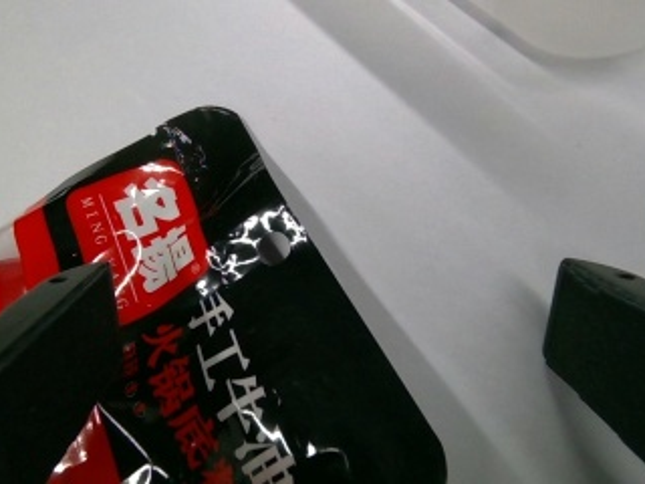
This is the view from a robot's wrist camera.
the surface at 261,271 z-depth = 10.5 centimetres
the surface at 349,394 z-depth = 9.1 centimetres
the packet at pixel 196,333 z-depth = 9.8 centimetres
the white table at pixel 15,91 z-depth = 15.4 centimetres
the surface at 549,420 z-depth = 9.8 centimetres
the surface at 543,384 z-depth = 10.0 centimetres
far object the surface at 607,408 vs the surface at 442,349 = the surface at 442,349
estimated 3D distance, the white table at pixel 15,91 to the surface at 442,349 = 17.1 centimetres
